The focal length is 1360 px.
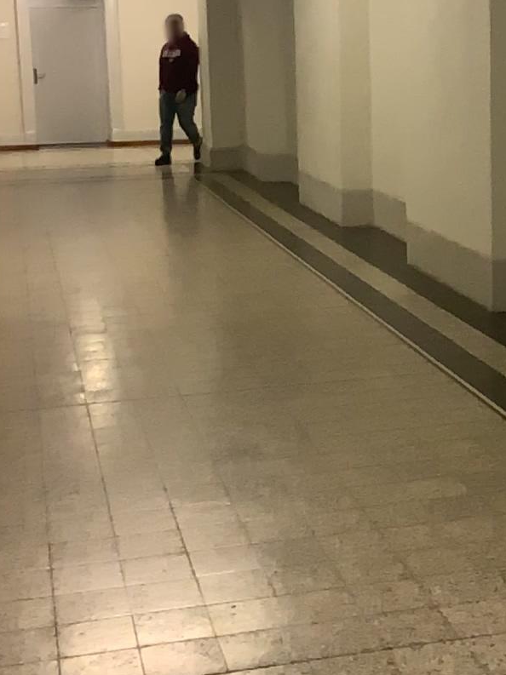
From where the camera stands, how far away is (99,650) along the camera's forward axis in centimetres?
356

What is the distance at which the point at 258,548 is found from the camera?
4.20 m

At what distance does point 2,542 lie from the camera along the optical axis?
4.31 m

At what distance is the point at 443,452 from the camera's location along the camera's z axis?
5.01 metres
